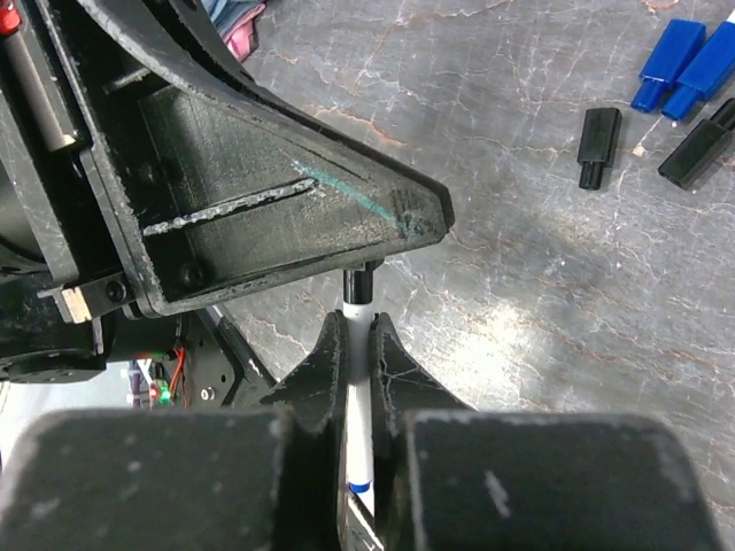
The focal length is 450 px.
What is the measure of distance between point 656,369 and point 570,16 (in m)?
0.16

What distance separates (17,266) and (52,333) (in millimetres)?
150

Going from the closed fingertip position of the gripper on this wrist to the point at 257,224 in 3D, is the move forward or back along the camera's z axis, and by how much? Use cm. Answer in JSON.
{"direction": "back", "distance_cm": 2.6}

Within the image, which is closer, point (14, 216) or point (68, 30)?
point (68, 30)

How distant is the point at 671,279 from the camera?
0.18m

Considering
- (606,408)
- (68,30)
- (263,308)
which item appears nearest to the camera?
(68,30)

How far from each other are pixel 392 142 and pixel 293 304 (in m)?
0.13

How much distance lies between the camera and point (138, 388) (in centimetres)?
43.0

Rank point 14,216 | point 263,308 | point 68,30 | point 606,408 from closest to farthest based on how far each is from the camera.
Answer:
point 68,30, point 14,216, point 606,408, point 263,308

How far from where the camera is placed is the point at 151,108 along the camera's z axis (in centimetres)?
12.2

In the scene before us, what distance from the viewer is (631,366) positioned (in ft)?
0.61

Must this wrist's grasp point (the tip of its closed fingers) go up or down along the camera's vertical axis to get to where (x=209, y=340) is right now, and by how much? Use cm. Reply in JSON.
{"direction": "down", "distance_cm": 3.3}

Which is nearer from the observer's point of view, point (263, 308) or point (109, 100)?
point (109, 100)

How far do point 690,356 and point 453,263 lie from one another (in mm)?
111

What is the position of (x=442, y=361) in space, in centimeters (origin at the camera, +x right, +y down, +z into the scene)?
(4.0, 4.5, 24.0)

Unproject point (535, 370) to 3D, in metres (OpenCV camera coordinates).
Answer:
(0.079, 0.044, 0.210)

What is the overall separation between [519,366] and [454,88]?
150 mm

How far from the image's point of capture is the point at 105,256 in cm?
12.3

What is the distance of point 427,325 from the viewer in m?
0.25

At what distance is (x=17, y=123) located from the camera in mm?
110

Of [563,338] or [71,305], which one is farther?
[563,338]

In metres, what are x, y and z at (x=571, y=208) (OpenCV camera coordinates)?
(0.093, -0.031, 0.203)

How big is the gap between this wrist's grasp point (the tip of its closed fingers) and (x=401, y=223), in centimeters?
4.8

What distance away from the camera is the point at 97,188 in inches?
4.58

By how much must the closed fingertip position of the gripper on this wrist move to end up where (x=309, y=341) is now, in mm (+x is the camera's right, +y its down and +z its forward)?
(-37, 26, 151)

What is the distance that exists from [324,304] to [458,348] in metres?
0.10

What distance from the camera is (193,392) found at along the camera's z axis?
36.4 centimetres
